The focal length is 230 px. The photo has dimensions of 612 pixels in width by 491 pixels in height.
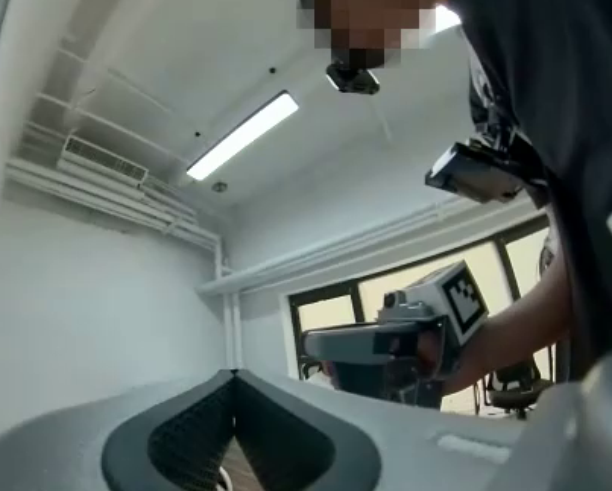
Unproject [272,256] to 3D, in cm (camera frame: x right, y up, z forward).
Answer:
(-46.6, -14.9, 323.6)

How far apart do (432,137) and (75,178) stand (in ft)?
13.351

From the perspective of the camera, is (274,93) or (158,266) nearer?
(274,93)

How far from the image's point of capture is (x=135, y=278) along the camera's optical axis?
2301 mm

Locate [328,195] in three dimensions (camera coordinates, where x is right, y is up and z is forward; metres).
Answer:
(0.316, 0.672, 3.144)

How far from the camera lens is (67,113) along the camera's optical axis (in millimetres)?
1374

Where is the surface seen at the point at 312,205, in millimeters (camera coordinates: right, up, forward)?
(91, 542, 3201)

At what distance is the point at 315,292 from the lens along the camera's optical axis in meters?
3.183

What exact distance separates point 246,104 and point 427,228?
2386 mm

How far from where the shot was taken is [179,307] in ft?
9.071

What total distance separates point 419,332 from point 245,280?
9.432ft

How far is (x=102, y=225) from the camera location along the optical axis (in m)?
2.093

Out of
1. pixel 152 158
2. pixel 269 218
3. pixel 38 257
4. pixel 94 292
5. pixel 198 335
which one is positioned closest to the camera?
pixel 38 257

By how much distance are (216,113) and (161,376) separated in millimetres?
3178

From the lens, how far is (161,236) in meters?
2.907

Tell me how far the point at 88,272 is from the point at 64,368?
108.5 cm

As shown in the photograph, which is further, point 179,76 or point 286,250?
point 286,250

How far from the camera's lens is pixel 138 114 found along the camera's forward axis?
72.54 inches

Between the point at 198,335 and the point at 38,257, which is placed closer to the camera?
the point at 38,257

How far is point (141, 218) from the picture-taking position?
2307 millimetres

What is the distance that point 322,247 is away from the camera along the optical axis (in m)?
2.375

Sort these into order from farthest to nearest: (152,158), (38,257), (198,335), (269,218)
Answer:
(269,218) > (198,335) > (152,158) > (38,257)

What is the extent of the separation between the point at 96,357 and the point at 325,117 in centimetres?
375.6
